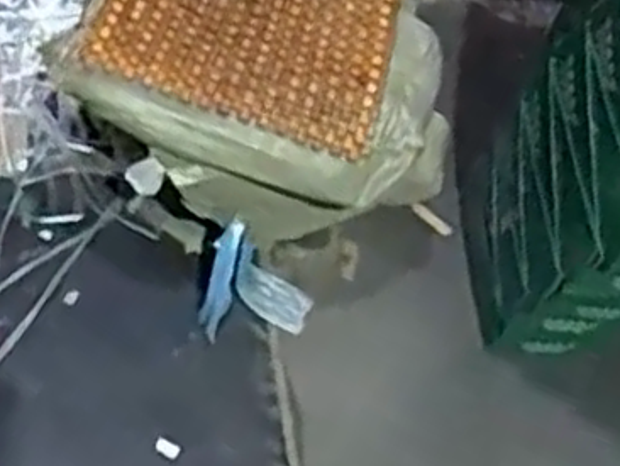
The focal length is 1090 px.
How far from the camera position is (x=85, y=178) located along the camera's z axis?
1.884 metres

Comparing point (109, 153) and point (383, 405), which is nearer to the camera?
point (383, 405)

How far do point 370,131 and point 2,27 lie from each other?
0.787 m

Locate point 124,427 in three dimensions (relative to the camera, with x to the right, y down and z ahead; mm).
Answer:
(-281, 293, 1658)

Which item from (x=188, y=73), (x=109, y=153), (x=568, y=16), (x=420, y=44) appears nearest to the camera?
(x=188, y=73)

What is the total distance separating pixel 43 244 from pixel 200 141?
0.443m

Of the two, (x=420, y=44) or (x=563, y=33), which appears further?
(x=563, y=33)

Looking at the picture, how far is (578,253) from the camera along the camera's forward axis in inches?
62.03

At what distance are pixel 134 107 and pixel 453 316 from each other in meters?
0.748

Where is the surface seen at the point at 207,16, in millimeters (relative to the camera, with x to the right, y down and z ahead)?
(-153, -323, 1598)

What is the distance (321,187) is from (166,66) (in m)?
0.273

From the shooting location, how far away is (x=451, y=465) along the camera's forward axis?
1666 millimetres

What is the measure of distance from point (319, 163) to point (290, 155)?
4.4 cm

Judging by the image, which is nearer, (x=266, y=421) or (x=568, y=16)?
(x=266, y=421)

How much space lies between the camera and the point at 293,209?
1644 mm

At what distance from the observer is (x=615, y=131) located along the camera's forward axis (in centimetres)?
145.9

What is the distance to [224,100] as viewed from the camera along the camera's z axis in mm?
1497

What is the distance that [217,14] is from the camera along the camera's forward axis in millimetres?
1607

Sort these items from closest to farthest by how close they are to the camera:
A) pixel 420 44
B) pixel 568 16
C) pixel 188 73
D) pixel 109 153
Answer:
1. pixel 188 73
2. pixel 420 44
3. pixel 109 153
4. pixel 568 16

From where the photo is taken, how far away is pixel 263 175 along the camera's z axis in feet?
5.012

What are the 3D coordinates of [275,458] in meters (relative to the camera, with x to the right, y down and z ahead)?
(-0.054, 0.335, 1.664)

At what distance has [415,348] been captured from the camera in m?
1.895

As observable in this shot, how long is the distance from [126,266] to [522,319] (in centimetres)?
63.6
